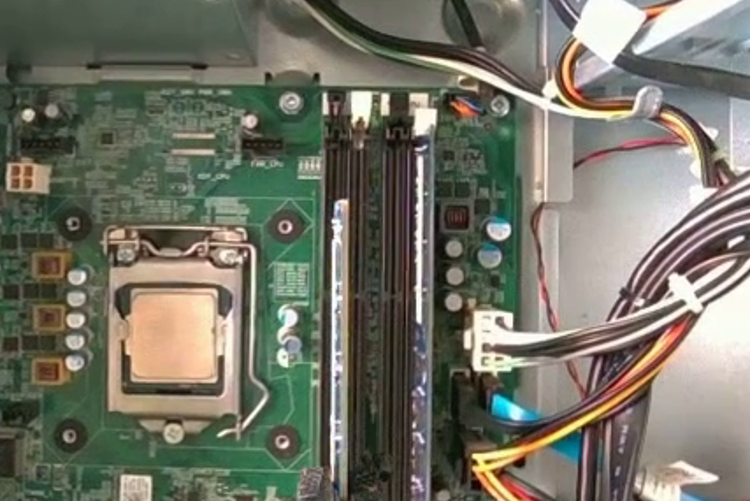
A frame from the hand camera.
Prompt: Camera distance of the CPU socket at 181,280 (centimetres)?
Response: Estimated at 24 cm.

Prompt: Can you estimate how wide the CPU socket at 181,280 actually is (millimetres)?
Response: Roughly 50 mm.

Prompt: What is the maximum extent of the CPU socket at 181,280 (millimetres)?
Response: Around 72 mm long.

